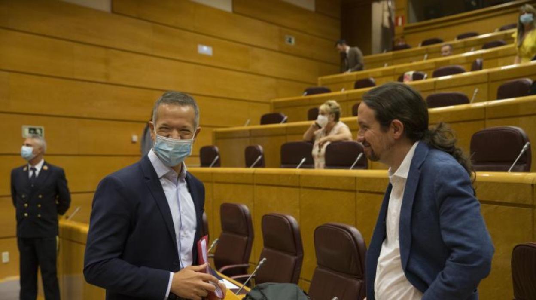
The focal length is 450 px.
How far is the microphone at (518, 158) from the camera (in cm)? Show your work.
Opposite edges: (529, 141), (509, 172)
Actual size parallel to the image plane ≈ 19.9 cm
Size in the image = √((529 − 509)² + (172 − 141)²) = 37 px
Distance = focal length × actual size / size in the image = 450 × 19.9 / 37 = 242.0 cm
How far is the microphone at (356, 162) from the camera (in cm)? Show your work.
Opposite edges: (362, 152), (351, 169)
Actual size parallel to the image plane ≈ 15.5 cm
Size in the image = √((362 − 351)² + (169 − 152)²) = 20 px
Distance = focal length × actual size / size in the image = 450 × 15.5 / 20 = 348.8 cm
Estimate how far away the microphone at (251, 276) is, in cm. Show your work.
Opposite edges: (265, 257), (237, 294)
Actual size parallel to the image plane ≈ 20.0 cm
Size in the image = √((265 − 237)² + (294 − 257)²) = 46 px
Distance = focal length × actual size / size in the image = 450 × 20.0 / 46 = 195.7 cm
